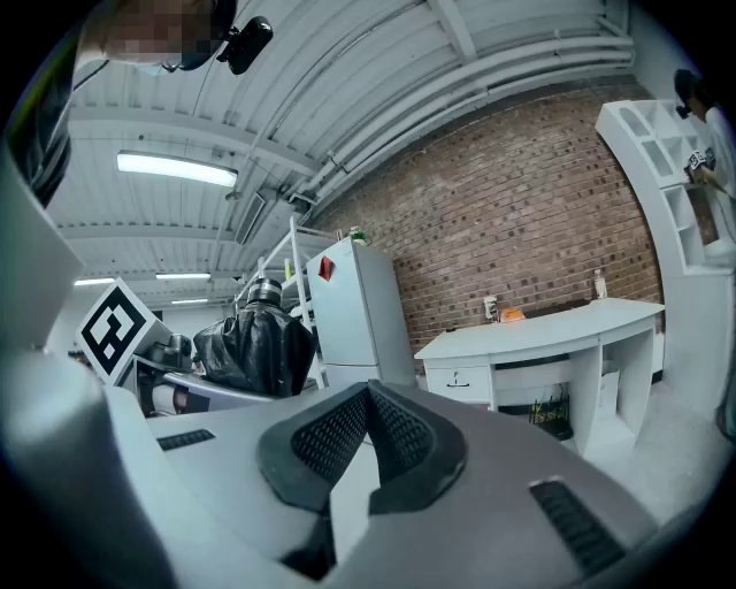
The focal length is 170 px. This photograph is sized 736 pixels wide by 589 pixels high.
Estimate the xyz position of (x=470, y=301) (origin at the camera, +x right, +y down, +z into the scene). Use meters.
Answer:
(0.749, 0.047, 1.176)

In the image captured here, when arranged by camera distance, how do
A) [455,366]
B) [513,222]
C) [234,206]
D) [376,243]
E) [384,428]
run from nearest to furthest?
[384,428] < [455,366] < [513,222] < [376,243] < [234,206]

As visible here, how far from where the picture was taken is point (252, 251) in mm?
3112

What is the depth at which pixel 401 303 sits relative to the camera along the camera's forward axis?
152.8 centimetres

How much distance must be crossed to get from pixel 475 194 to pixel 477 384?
50.30 inches

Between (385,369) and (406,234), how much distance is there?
43.92 inches

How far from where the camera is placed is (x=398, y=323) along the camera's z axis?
135.0 centimetres

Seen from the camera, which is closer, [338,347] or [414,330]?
[338,347]

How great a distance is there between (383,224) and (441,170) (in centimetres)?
70.4

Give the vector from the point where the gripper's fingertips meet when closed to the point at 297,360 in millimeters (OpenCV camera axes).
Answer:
(-65, 12, 55)

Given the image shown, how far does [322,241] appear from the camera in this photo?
1.718 meters

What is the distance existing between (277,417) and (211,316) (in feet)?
17.948

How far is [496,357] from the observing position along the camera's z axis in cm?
64.5

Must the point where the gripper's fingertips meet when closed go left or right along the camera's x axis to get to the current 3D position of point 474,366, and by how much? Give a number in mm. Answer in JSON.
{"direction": "right", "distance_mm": 492}

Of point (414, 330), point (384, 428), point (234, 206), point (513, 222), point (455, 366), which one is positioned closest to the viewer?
point (384, 428)

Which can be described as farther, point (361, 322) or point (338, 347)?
point (338, 347)

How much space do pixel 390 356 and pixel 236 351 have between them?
1122 millimetres

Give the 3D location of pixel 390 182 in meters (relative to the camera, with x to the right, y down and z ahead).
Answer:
(0.206, -1.106, 1.516)

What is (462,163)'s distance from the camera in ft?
3.617

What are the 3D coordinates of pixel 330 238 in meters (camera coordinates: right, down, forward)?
(-0.409, -0.603, 1.769)

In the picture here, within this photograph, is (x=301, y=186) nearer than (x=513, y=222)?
No

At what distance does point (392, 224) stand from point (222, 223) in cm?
248.0

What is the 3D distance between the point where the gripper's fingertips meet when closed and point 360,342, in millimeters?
982

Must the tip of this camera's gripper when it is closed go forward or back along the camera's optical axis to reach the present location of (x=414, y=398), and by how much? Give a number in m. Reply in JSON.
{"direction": "back", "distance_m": 0.025}

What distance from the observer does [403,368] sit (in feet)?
4.157

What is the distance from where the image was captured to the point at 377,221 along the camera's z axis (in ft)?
5.344

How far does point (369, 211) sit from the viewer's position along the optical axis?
168.2 cm
